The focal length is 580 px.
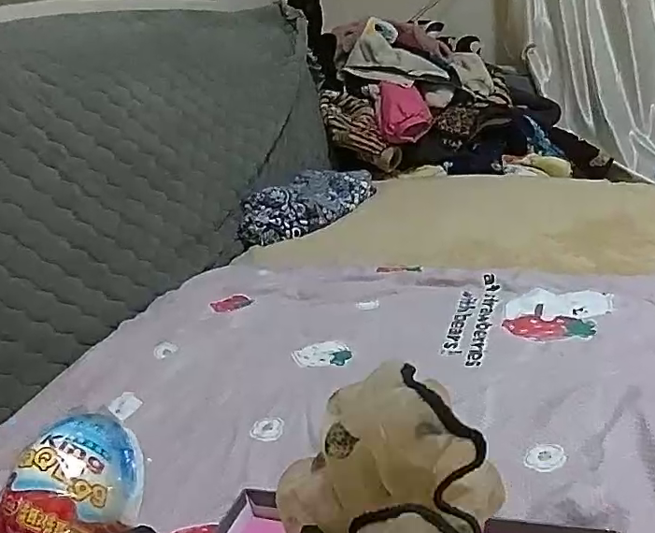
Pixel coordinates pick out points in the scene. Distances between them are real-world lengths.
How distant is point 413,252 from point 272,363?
44.0 cm

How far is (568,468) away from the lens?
42.7 cm

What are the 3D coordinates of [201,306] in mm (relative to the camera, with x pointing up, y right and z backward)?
(-58, -198, -888)

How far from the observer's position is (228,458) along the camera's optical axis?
52.7 centimetres

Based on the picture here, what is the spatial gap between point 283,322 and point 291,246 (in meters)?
0.440

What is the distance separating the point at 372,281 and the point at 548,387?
1.268 ft

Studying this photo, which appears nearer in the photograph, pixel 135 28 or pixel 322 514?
pixel 322 514

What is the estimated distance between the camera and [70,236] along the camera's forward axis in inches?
35.62

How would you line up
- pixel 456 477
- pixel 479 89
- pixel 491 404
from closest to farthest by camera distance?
pixel 456 477, pixel 491 404, pixel 479 89

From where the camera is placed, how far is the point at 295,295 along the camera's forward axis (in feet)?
2.861

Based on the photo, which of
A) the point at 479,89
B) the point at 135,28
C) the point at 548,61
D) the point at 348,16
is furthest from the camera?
the point at 348,16

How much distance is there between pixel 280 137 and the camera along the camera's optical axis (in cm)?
154.0

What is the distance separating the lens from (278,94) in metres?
1.547

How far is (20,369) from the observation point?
774 millimetres

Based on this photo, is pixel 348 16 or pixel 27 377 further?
pixel 348 16

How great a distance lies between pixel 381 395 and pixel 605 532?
0.319 meters

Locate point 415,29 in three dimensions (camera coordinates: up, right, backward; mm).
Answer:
(898, 298, -2002)

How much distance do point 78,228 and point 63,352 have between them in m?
0.211

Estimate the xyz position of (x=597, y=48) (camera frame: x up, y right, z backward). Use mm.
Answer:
(949, 1049, -2050)

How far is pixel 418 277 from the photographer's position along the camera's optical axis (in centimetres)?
86.7

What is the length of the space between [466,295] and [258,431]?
14.61 inches

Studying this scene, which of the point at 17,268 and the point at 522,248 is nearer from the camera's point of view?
the point at 17,268

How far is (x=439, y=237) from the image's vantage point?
1091 millimetres
